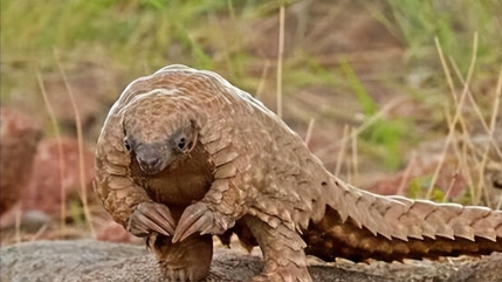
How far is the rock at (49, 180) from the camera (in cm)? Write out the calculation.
Endpoints: (73, 138), (51, 215)
Physical span ≈ 13.9 cm
Apparent span = √((73 − 51)² + (215 − 138)²) = 80 px
Focal length ≈ 5330 px
Distance = focal length × physical span / apparent span = 5330 × 13.9 / 80 = 926.1 cm
